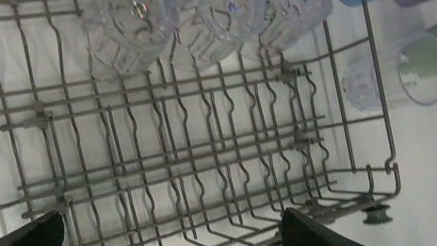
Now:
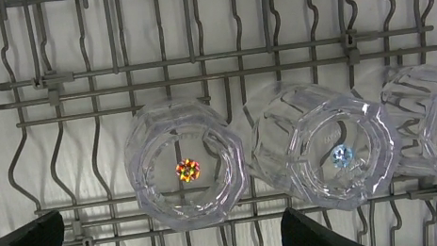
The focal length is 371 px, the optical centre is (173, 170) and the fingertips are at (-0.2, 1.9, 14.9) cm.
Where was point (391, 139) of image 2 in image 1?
out of view
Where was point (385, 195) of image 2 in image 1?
[262, 78]
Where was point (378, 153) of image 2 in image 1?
[253, 2]
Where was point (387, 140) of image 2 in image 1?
out of view
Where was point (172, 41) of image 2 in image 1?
out of view
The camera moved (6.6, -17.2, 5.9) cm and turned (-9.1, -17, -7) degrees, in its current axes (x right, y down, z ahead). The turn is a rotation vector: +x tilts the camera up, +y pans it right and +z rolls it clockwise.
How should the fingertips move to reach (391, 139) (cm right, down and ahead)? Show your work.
Same point in image 1: out of view, so can't triangulate
Depth by eye ≈ 20.3 cm
Right of the camera ≈ 12.1 cm
Down from the camera ≈ -1.7 cm
Offset = (right, down, depth) - fingertips = (12.1, -1.7, 20.3) - (-0.2, 1.9, 14.9) = (12.3, -3.6, 5.4) cm
Would the fingertips close on that exact spot? no
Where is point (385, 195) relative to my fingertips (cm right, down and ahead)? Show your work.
Same point in image 1: (262, 78)
Lens distortion: small
With the camera's turn undone = (262, 78) rotated by (9.1, 17, 7) degrees = (418, 16)
Parallax in y = 16 - 195 = -179 px
Pixels from centre = 16 - 170 = -154 px
Depth = (focal length · move down - pixels from centre · move ahead) / parallax = (371 · (-17.2) - (-154) · 5.9) / (-179) = (-6381.2 - (-908.6)) / (-179) = -5472.6 / (-179) = 30.6 cm
Right of the camera ≈ 17.7 cm
Down from the camera ≈ 2.1 cm
Offset = (right, down, depth) - fingertips = (17.7, 2.1, 30.6) - (-0.2, 1.9, 14.9) = (17.9, 0.2, 15.7) cm
Would the fingertips close on that exact spot? no
